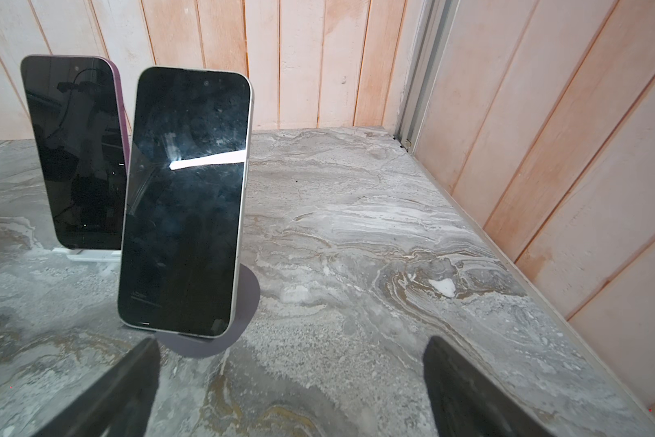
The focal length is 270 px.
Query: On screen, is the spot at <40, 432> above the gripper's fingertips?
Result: No.
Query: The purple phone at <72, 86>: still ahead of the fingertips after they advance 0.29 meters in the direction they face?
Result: No.
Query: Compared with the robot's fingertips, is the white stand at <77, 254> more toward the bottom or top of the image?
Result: The white stand at <77, 254> is nearer the top of the image than the robot's fingertips.
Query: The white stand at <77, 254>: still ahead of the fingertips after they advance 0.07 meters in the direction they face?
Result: Yes.
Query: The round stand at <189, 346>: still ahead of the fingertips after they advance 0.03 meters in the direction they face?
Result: Yes.
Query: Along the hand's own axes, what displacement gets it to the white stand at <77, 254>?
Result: The fingertips will meet the white stand at <77, 254> after a gripper-frame move of 19.2 centimeters to the left, 7.0 centimeters down and 14.2 centimeters forward.
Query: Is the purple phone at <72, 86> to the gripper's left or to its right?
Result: I'd say left.
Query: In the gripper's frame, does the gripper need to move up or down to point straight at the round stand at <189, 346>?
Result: For pointing at the round stand at <189, 346>, the required vertical shift in the gripper frame is down.
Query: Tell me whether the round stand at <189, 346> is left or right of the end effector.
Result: That's left.
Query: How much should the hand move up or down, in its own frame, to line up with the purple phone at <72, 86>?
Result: The up/down offset of the purple phone at <72, 86> from the tool axis, in the gripper's frame, is 6.5 centimeters up.
